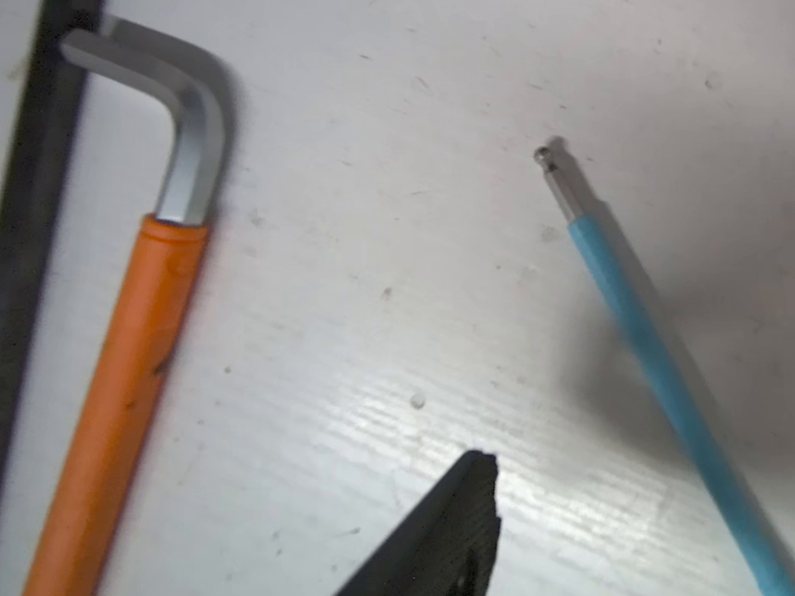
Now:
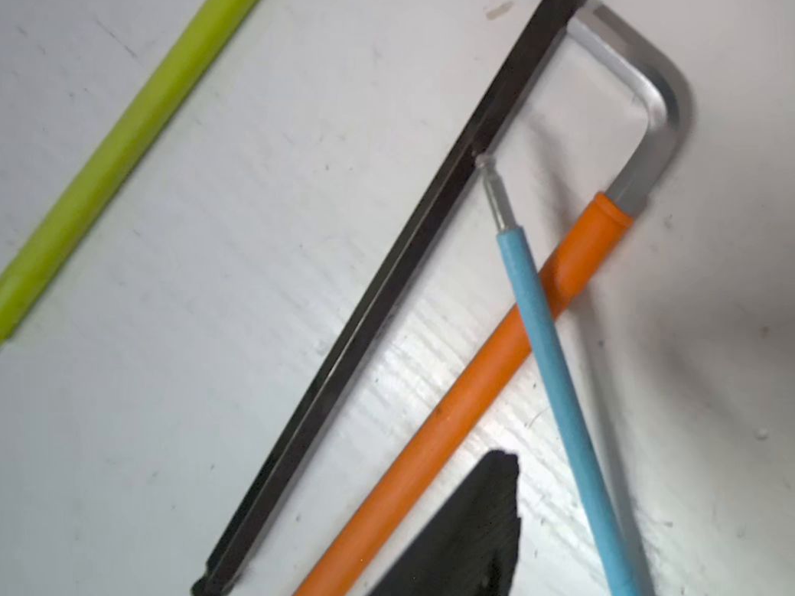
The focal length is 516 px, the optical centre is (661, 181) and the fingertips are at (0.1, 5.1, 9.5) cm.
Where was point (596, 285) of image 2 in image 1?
[201, 311]
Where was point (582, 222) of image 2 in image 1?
[136, 256]
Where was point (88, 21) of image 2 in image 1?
out of view
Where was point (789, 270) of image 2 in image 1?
[389, 219]
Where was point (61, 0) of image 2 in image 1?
out of view
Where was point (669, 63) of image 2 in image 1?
[200, 51]
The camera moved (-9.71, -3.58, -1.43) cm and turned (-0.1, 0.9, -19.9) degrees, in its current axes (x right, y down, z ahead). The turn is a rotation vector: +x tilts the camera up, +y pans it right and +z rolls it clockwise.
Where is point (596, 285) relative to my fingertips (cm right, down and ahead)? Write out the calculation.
Same point in image 1: (201, 311)
Lens distortion: small
Corrected for the turn = (201, 311) rotated by (0.1, -0.9, 19.9) degrees = (169, 144)
Parallax in x = 169 - 596 = -427 px
Pixels from centre = 169 - 661 = -492 px
Depth = (focal length · move right - pixels from centre · move ahead) / parallax = (516 · (-9.71) - (-492) · (-1.43)) / (-427) = (-5010.36 - 703.56) / (-427) = -5713.92 / (-427) = 13.4 cm
Right of the camera ≈ -1.7 cm
Down from the camera ≈ 2.5 cm
From the fingertips = (right, down, depth) - fingertips = (-1.7, 2.5, 13.4) - (0.1, 5.1, 9.5) = (-1.8, -2.6, 3.9) cm
Is that point where the fingertips would close? no
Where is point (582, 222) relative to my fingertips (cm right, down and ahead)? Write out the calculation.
Same point in image 1: (136, 256)
Lens distortion: small
Corrected for the turn = (136, 256) rotated by (0.1, -0.9, 19.9) degrees = (125, 69)
Parallax in x = 125 - 582 = -457 px
Pixels from centre = 125 - 661 = -536 px
Depth = (focal length · move right - pixels from centre · move ahead) / parallax = (516 · (-9.71) - (-536) · (-1.43)) / (-457) = (-5010.36 - 766.48) / (-457) = -5776.84 / (-457) = 12.6 cm
Right of the camera = (x - centre x) · depth / focal length = (582 - 661) · 12.6 / 516 = -1.9 cm
Down from the camera = (y - centre y) · depth / focal length = (222 - 181) · 12.6 / 516 = 1.0 cm
From the fingertips = (right, down, depth) - fingertips = (-1.9, 1.0, 12.6) - (0.1, 5.1, 9.5) = (-2.0, -4.1, 3.1) cm
Is that point where the fingertips would close? no
